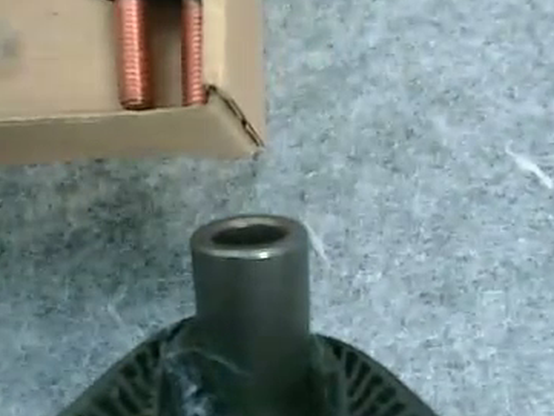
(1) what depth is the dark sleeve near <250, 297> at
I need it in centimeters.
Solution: 10.3 cm
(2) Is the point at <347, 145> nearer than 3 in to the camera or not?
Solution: no
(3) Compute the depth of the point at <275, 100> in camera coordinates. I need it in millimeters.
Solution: 183 mm
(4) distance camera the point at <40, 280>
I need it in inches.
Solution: 7.3 in
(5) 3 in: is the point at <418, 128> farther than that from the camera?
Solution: yes
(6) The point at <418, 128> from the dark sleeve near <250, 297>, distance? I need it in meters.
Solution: 0.090 m
